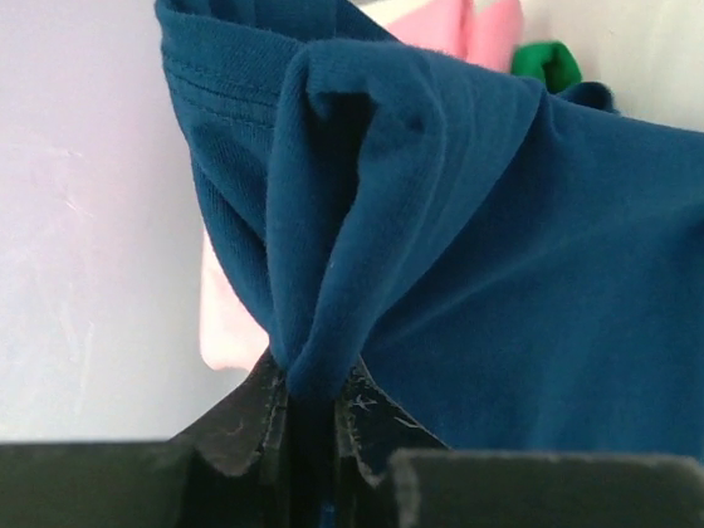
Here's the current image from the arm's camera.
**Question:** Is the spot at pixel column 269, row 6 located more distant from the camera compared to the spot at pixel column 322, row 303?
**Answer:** Yes.

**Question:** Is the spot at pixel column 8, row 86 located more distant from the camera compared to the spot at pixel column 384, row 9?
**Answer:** No.

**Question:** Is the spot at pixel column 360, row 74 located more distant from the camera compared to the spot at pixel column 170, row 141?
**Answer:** No.

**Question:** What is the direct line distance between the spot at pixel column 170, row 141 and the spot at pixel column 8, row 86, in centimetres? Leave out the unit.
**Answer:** 12.0

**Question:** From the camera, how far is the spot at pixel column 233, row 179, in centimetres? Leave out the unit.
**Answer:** 11.9

